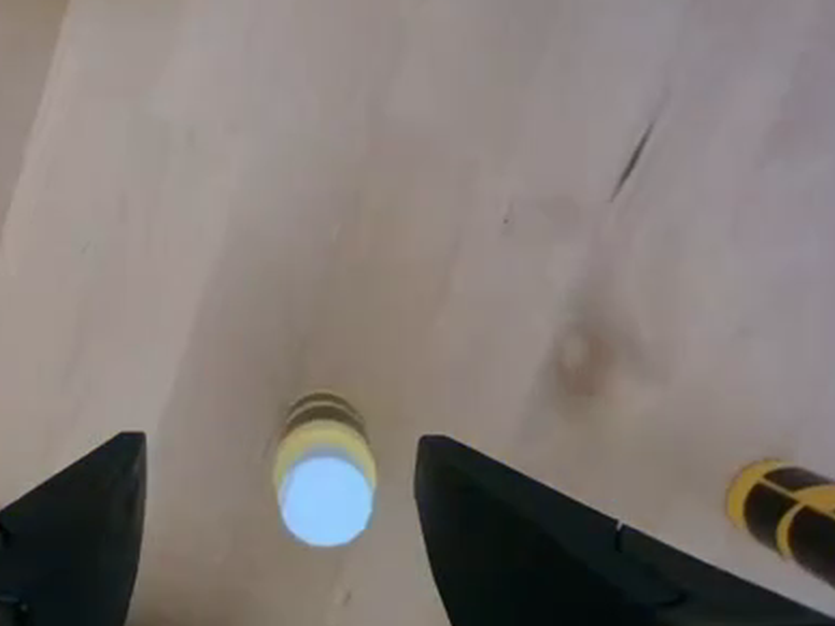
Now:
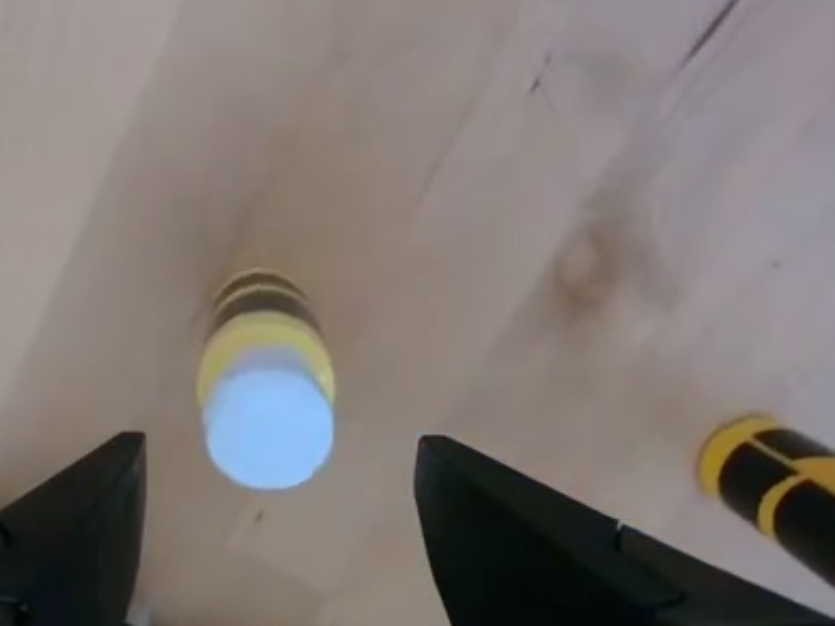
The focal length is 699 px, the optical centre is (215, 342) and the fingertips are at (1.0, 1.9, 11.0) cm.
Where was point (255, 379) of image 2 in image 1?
[312, 465]
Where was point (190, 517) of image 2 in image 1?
[288, 601]
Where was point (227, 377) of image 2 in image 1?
[292, 467]
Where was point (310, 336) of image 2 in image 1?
[356, 436]
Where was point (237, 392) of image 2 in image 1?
[300, 475]
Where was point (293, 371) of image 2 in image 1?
[343, 459]
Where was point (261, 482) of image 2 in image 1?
[322, 542]
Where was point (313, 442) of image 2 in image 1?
[358, 507]
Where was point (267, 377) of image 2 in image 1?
[322, 463]
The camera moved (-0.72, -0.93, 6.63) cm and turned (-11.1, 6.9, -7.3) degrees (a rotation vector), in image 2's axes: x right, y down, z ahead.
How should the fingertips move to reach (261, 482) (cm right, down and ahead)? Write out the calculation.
In image 1: (322, 542)
Lens distortion: small
Corrected for the turn = (322, 542) rotated by (11.1, -6.9, 7.3) degrees = (218, 407)
Disparity in y = 407 - 482 = -75 px
Pixels from centre = 407 - 342 = 65 px
Depth = (focal length * move down - pixels from centre * move ahead) / disparity = (699 * (-0.93) - 65 * 6.63) / (-75) = (-650.07 - 430.95) / (-75) = -1081.02 / (-75) = 14.4 cm
Right of the camera = (x - centre x) * depth / focal length = (261 - 215) * 14.4 / 699 = 0.9 cm
Down from the camera = (y - centre y) * depth / focal length = (482 - 342) * 14.4 / 699 = 2.9 cm
Offset = (right, down, depth) - fingertips = (0.9, 2.9, 14.4) - (1.0, 1.9, 11.0) = (-0.1, 1.0, 3.4) cm
Between the fingers? no
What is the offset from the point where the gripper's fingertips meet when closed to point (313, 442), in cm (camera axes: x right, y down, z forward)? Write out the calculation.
In image 1: (358, 507)
Lens distortion: small
Corrected for the turn = (358, 507) rotated by (11.1, -6.9, 7.3) degrees = (257, 378)
Disparity in y = 378 - 442 = -64 px
Pixels from centre = 378 - 342 = 36 px
Depth = (focal length * move down - pixels from centre * move ahead) / disparity = (699 * (-0.93) - 36 * 6.63) / (-64) = (-650.07 - 238.68) / (-64) = -888.75 / (-64) = 13.9 cm
Right of the camera = (x - centre x) * depth / focal length = (313 - 215) * 13.9 / 699 = 1.9 cm
Down from the camera = (y - centre y) * depth / focal length = (442 - 342) * 13.9 / 699 = 2.0 cm
Offset = (right, down, depth) - fingertips = (1.9, 2.0, 13.9) - (1.0, 1.9, 11.0) = (0.9, 0.1, 2.9) cm
Between the fingers? no
